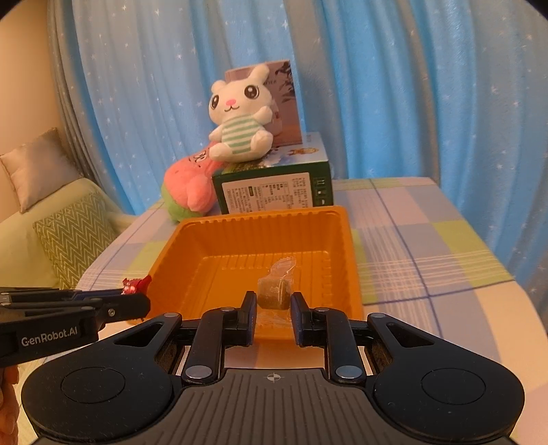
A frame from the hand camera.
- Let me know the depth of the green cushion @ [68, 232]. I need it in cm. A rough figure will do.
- 93 centimeters
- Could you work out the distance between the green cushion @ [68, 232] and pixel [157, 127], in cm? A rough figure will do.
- 65 centimeters
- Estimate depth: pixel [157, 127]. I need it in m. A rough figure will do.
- 0.92 meters
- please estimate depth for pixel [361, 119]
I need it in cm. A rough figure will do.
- 66 centimeters
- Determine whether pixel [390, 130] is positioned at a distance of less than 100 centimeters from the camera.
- yes
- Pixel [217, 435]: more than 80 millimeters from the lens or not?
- no
